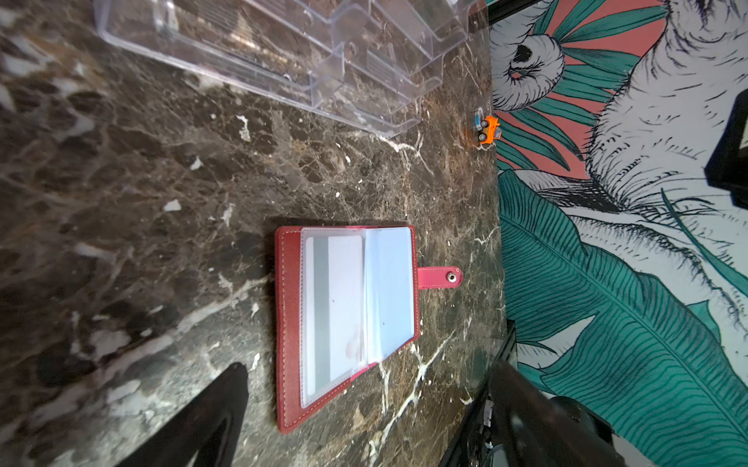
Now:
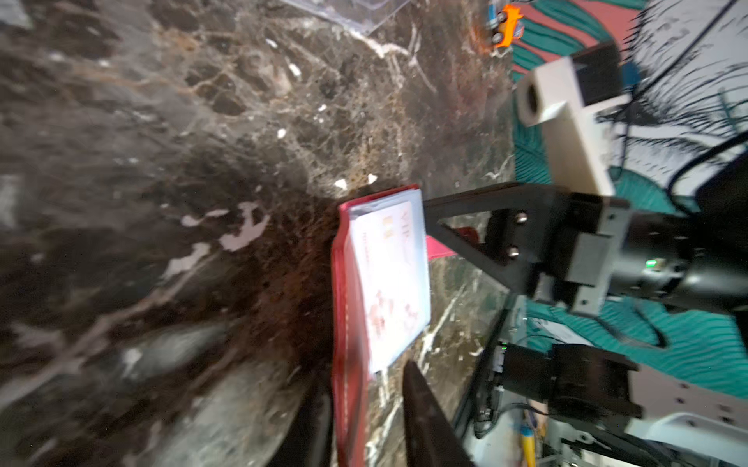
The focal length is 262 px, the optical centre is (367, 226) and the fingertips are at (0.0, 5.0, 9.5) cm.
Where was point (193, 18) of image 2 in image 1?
[306, 134]
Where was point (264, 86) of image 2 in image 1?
[332, 168]
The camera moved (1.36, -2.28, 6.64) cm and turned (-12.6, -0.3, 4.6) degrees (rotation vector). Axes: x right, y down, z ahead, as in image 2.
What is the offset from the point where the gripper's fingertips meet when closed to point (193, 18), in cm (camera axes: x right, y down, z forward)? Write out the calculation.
Same point in image 1: (306, 134)
Lens distortion: small
Without the rotation = (306, 134) rotated by (12.6, 0.3, -4.6) degrees = (290, 69)
Disparity in x = 290 − 193 = 97 px
Pixels from centre = 290 − 367 = -77 px
Depth = (focal length × move right − pixels from centre × move ahead) ÷ disparity = (262 × 1.36 − (-77) × 6.64) ÷ 97 = (356.32 − (-511.28)) ÷ 97 = 867.6 ÷ 97 = 8.9 cm
Right of the camera ≈ -6.0 cm
Down from the camera ≈ -6.7 cm
From the fingertips = (right, down, depth) − fingertips = (-6.0, -6.7, 8.9) − (0.0, 5.0, 9.5) = (-6.0, -11.7, -0.6) cm
Between the fingers? no
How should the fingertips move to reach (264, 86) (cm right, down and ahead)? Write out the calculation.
Same point in image 1: (332, 168)
Lens distortion: small
Without the rotation = (332, 168) rotated by (12.6, 0.3, -4.6) degrees = (323, 107)
Disparity in x = 323 − 264 = 59 px
Pixels from centre = 323 − 367 = -44 px
Depth = (focal length × move right − pixels from centre × move ahead) ÷ disparity = (262 × 1.36 − (-44) × 6.64) ÷ 59 = (356.32 − (-292.16)) ÷ 59 = 648.48 ÷ 59 = 11.0 cm
Right of the camera ≈ -4.3 cm
Down from the camera ≈ -5.5 cm
From the fingertips = (right, down, depth) − fingertips = (-4.3, -5.5, 11.0) − (0.0, 5.0, 9.5) = (-4.3, -10.5, 1.5) cm
Between the fingers? no
